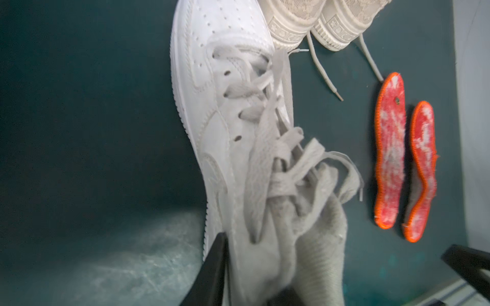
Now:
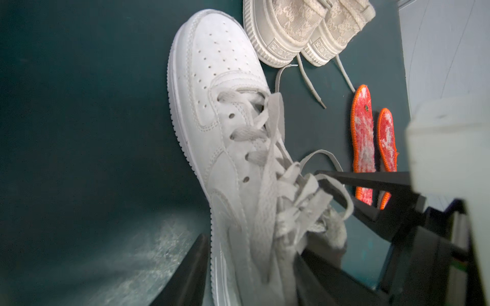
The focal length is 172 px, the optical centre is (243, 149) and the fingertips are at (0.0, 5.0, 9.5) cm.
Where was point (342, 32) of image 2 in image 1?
[364, 6]
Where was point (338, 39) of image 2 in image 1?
[359, 15]
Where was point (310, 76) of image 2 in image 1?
[324, 63]
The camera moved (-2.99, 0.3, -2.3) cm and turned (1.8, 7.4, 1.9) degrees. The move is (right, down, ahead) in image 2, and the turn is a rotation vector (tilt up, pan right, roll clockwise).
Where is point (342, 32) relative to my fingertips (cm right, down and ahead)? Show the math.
Same point in image 1: (364, 6)
Lens distortion: small
With the camera's turn undone = (364, 6) rotated by (-1.8, -7.4, -1.9) degrees = (327, 22)
Shift in x = 327 − 342 = -15 px
Pixels from centre = 327 − 243 = 84 px
Depth = (focal length × move right − pixels from centre × move ahead) ÷ shift = (172 × (-2.99) − 84 × (-2.3)) ÷ (-15) = (-514.28 − (-193.2)) ÷ (-15) = -321.08 ÷ (-15) = 21.4 cm
Right of the camera ≈ 12.4 cm
Down from the camera ≈ -13.7 cm
From the fingertips = (right, down, depth) − fingertips = (12.4, -13.7, 21.4) − (0.0, 5.0, 9.5) = (12.4, -18.7, 11.9) cm
Would closing now pinch that exact spot? no
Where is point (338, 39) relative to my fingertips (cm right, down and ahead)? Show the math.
Same point in image 1: (359, 15)
Lens distortion: small
With the camera's turn undone = (359, 15) rotated by (-1.8, -7.4, -1.9) degrees = (323, 29)
Shift in x = 323 − 338 = -15 px
Pixels from centre = 323 − 243 = 80 px
Depth = (focal length × move right − pixels from centre × move ahead) ÷ shift = (172 × (-2.99) − 80 × (-2.3)) ÷ (-15) = (-514.28 − (-184)) ÷ (-15) = -330.28 ÷ (-15) = 22.0 cm
Right of the camera ≈ 12.3 cm
Down from the camera ≈ -13.3 cm
From the fingertips = (right, down, depth) − fingertips = (12.3, -13.3, 22.0) − (0.0, 5.0, 9.5) = (12.3, -18.3, 12.5) cm
Would closing now pinch that exact spot? no
